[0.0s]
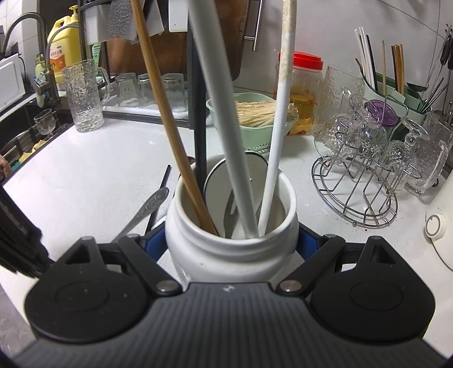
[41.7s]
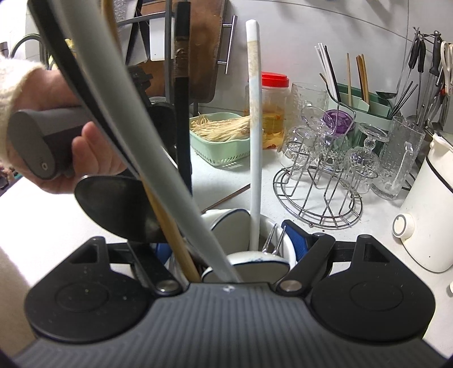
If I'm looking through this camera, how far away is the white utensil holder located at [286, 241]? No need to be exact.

12 cm

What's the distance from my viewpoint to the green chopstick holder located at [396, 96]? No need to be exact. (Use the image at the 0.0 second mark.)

30 cm

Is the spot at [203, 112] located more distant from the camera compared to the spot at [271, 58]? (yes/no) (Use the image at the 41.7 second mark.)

Yes

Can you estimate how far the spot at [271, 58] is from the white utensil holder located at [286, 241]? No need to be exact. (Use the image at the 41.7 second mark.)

47 cm

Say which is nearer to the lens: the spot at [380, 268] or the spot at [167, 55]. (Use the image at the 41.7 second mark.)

The spot at [380, 268]

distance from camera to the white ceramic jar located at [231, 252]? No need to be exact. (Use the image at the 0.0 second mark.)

9 cm

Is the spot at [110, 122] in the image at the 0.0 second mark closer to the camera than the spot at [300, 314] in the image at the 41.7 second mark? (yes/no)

No

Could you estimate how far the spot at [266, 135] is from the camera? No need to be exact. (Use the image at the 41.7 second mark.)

45 cm

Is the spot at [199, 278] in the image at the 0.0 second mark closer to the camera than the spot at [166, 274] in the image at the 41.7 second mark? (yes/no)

No

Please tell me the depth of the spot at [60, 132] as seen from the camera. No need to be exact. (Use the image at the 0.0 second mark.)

39 cm

